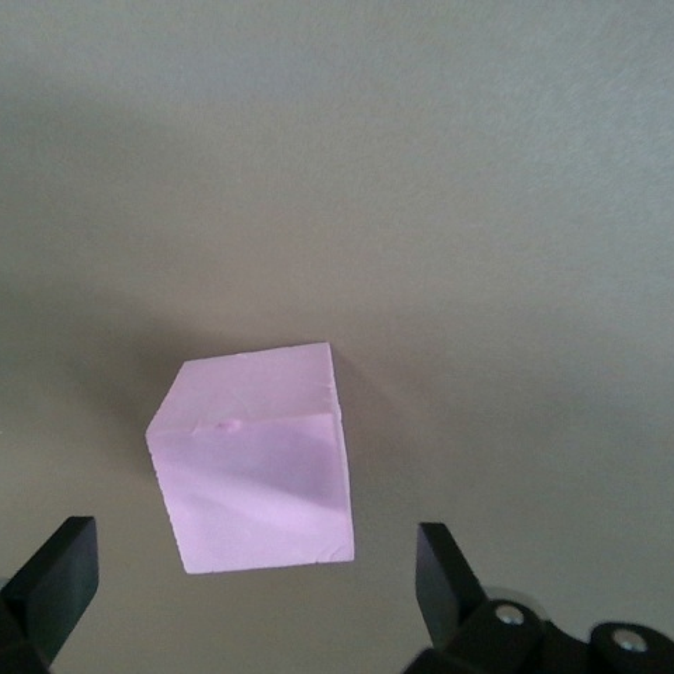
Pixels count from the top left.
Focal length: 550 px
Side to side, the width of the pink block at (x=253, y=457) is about 6.1 cm.
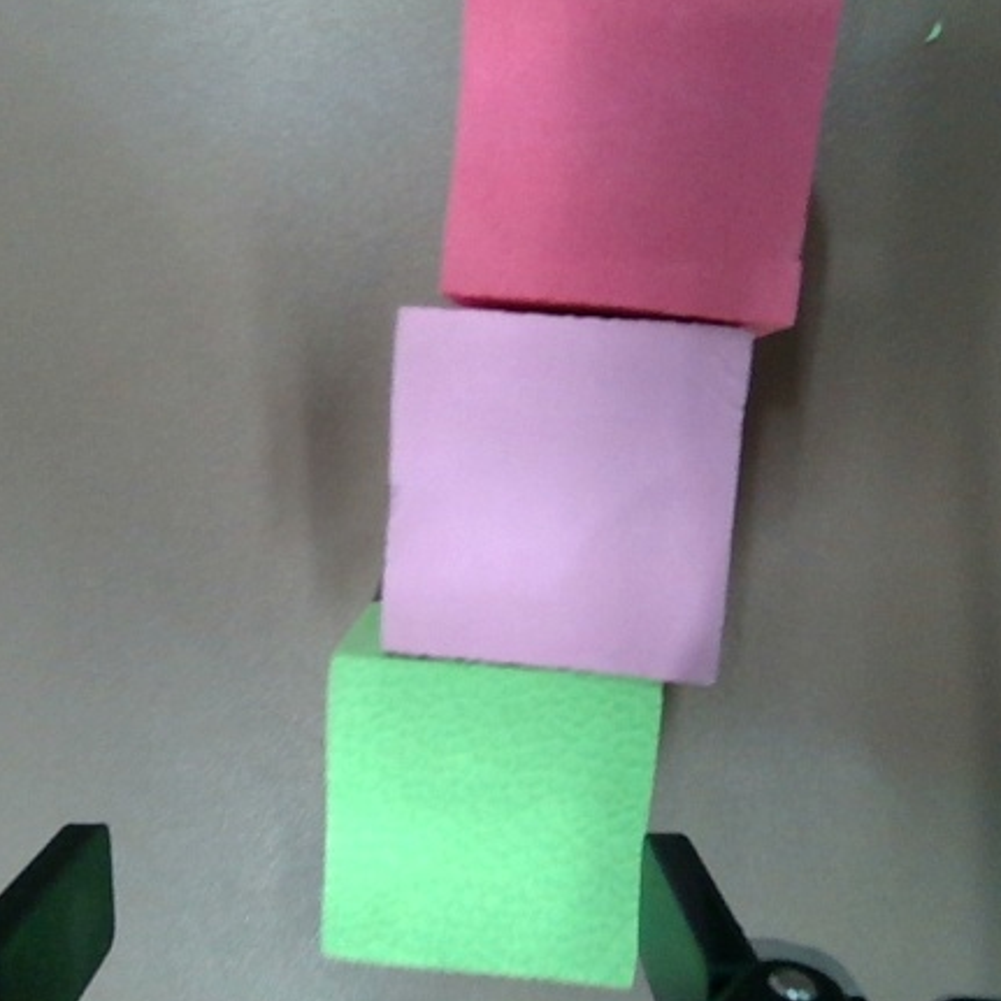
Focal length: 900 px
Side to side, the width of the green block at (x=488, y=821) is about 5.9 cm.
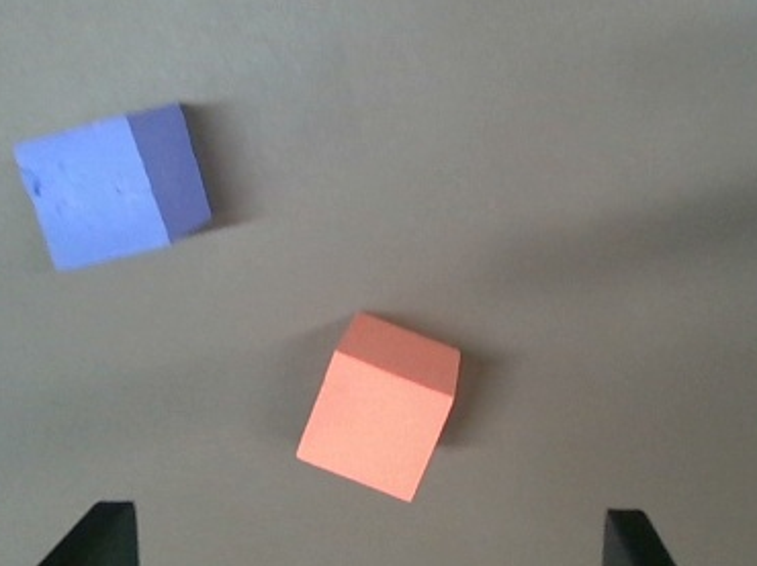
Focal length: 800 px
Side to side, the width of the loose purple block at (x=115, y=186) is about 8.1 cm.
